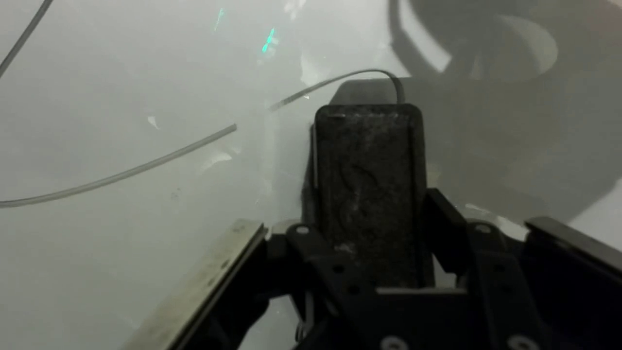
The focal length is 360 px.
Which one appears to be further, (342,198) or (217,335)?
(342,198)

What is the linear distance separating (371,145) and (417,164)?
0.073 ft

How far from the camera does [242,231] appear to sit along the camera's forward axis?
11.8 centimetres

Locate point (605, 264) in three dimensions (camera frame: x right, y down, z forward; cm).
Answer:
(8.6, 2.6, 10.4)

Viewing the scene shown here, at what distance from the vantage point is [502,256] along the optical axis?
0.334 feet

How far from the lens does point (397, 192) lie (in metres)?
0.161

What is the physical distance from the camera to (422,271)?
0.154 metres

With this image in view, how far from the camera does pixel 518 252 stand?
122 mm

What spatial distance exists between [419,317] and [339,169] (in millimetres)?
86

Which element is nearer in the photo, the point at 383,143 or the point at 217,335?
the point at 217,335

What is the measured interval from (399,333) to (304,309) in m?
0.045

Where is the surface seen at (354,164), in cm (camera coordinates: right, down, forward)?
(2.0, -0.5, 16.2)

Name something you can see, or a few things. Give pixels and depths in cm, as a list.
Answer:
- dark grey-black oblong duster (370, 179): 16.2 cm

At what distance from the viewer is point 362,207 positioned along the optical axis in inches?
6.31

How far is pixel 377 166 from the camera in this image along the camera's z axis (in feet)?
0.532

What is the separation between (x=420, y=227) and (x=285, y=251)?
7.0 cm

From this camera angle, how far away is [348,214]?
0.160 meters
